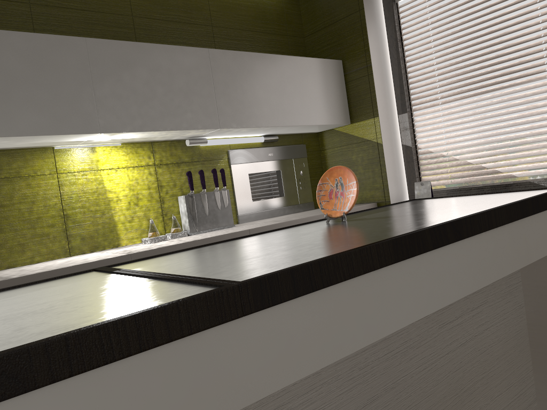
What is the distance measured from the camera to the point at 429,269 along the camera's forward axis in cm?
110

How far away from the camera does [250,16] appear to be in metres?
3.14

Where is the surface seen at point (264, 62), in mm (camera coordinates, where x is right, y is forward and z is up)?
(-54, 2755, 828)

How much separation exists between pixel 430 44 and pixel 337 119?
930 cm

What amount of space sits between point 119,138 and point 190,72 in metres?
0.50

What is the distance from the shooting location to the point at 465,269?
1.20 meters

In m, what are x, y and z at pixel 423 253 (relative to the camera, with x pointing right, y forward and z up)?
(0.34, 1.08, -0.11)

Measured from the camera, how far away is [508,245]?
1354 millimetres

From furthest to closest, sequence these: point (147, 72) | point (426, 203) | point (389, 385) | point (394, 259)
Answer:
point (147, 72), point (426, 203), point (389, 385), point (394, 259)

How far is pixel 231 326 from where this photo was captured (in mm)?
748

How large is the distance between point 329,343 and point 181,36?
2.38 metres

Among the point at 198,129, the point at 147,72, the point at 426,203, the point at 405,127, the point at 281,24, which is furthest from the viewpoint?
the point at 281,24

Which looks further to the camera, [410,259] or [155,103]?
[155,103]

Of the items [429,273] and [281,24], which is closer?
[429,273]

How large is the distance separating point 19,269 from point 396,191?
2.21 m

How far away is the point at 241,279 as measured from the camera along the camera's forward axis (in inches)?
32.2

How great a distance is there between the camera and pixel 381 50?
3.10 metres

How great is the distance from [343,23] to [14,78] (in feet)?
6.81

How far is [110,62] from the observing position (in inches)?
85.7

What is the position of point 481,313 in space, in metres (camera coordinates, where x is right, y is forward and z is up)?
(0.72, 1.63, -0.37)

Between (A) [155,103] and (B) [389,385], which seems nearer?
(B) [389,385]

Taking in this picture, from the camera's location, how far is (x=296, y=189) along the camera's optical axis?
329 centimetres

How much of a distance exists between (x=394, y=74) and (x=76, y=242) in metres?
2.18
